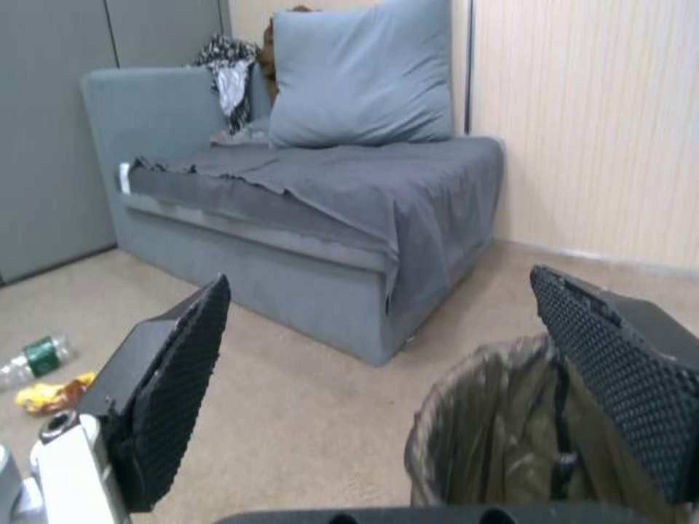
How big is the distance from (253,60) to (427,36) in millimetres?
836

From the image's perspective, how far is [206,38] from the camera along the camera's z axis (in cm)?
176.9

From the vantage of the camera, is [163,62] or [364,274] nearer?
[364,274]

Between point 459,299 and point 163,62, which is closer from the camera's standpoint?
point 459,299

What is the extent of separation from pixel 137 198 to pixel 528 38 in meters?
1.33

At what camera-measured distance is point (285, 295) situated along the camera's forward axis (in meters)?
0.89

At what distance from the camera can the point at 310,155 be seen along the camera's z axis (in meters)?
1.09

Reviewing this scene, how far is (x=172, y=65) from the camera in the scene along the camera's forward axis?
1.66 meters

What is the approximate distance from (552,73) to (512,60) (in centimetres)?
12.5

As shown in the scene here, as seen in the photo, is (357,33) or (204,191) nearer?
(204,191)

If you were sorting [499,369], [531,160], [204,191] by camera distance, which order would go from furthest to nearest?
[531,160] → [204,191] → [499,369]

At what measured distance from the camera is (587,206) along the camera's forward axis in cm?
113.7

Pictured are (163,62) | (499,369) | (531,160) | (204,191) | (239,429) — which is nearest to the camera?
(499,369)

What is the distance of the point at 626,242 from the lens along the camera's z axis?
110.5cm

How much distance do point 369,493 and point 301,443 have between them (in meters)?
0.14

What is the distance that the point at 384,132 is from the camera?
1.17m

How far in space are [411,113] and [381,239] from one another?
0.64 meters

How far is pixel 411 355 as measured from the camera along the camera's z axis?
798 millimetres

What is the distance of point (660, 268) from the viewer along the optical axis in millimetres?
1070

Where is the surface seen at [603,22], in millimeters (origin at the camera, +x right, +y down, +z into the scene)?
(713, -514, 995)

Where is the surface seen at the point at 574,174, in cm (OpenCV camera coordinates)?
(71.8, -22.3, 113.5)

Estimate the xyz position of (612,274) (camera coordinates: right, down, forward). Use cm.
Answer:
(80.0, 1.5, 108.0)

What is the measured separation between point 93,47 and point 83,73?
91mm
